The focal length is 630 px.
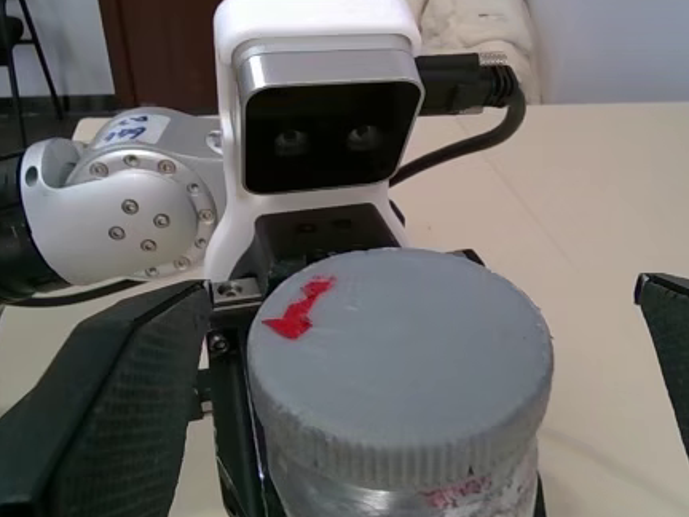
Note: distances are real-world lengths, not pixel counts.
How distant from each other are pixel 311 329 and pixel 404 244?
0.10 meters

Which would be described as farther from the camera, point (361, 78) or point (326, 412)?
point (361, 78)

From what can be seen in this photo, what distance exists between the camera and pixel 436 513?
84 millimetres

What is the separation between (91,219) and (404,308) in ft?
0.52

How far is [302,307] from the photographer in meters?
0.10

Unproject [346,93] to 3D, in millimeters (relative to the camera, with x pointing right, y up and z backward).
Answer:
(1, 37, -139)

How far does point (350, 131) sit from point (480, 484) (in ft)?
0.30

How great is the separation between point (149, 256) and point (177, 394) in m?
0.15

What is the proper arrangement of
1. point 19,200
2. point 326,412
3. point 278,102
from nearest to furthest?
point 326,412, point 278,102, point 19,200

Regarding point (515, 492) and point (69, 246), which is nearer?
point (515, 492)

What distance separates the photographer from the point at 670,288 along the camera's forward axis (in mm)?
92

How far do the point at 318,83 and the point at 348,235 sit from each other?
0.151ft

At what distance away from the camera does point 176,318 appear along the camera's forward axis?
8.9 cm

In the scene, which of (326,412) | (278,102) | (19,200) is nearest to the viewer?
(326,412)

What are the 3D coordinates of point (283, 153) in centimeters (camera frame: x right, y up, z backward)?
(-1.5, 2.6, -15.3)

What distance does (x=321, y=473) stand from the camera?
8.3 cm

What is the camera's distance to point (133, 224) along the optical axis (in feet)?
0.73

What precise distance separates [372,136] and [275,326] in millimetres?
75

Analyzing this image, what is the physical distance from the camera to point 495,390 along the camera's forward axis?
0.08 metres

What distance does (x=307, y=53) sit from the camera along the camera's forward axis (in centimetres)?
13.7

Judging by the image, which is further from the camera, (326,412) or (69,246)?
(69,246)

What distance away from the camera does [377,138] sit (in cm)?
15.5

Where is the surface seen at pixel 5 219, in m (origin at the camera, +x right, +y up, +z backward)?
(-0.118, 0.014, -0.225)
